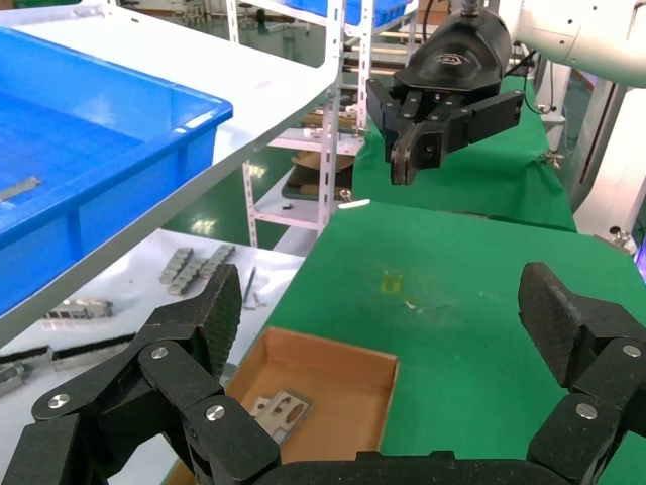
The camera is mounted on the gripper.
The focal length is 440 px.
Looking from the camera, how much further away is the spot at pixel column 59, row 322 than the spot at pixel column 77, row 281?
503mm

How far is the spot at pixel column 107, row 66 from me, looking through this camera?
438mm

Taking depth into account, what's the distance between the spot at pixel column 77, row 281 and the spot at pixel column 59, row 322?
601mm

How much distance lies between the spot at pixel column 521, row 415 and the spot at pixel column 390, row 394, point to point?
171mm

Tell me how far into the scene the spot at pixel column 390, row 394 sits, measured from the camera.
543mm

